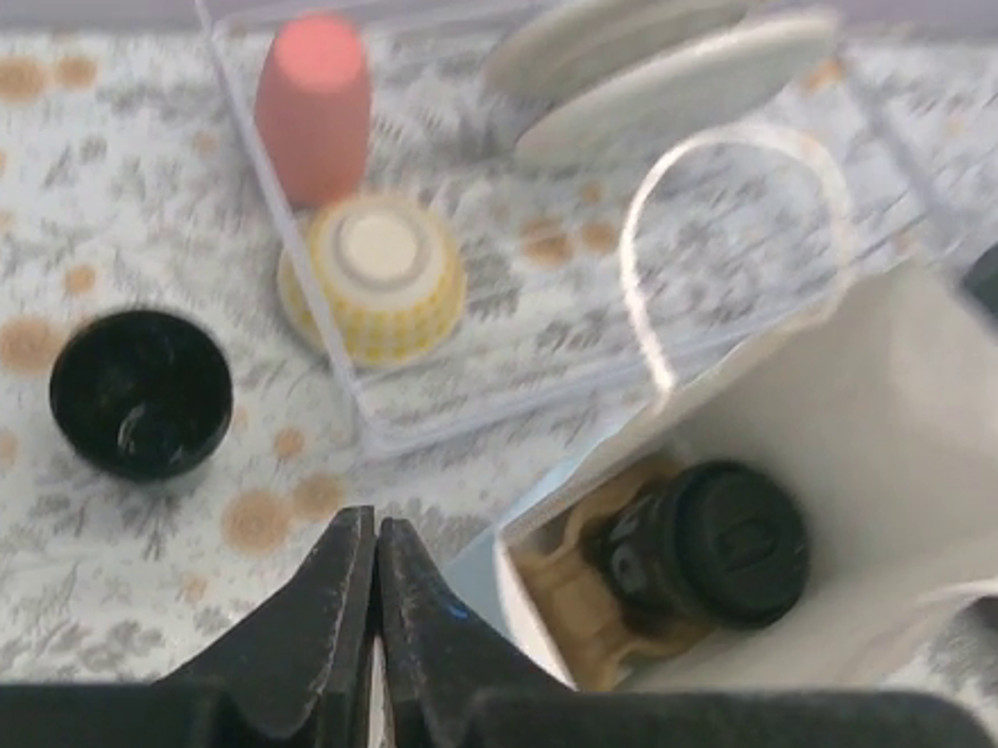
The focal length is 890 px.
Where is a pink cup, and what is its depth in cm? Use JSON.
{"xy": [314, 100], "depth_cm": 50.1}
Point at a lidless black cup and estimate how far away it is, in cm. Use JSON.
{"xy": [141, 391], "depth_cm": 51.2}
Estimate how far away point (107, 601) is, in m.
0.514
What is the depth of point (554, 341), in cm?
61.3
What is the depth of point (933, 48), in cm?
76.2
